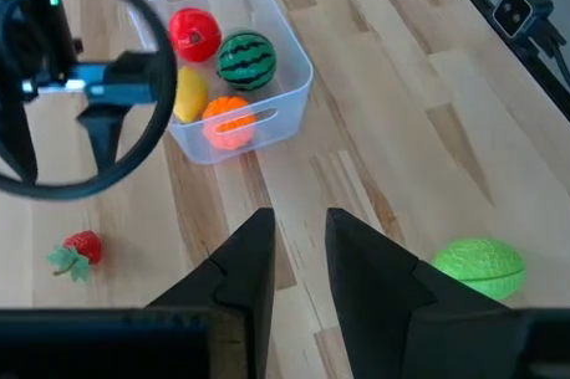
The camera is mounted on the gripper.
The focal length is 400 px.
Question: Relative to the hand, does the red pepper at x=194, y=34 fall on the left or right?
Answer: left

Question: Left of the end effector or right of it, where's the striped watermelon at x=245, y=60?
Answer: left

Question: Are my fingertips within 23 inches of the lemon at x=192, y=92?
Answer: yes

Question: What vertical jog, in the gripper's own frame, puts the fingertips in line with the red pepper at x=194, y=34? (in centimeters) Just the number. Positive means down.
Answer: -3.4

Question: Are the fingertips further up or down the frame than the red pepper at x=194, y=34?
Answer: down

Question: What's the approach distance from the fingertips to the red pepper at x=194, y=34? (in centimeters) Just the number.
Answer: 36.3

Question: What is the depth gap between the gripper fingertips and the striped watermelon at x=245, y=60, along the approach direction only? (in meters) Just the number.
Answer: 0.312

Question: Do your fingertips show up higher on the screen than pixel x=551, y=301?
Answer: yes

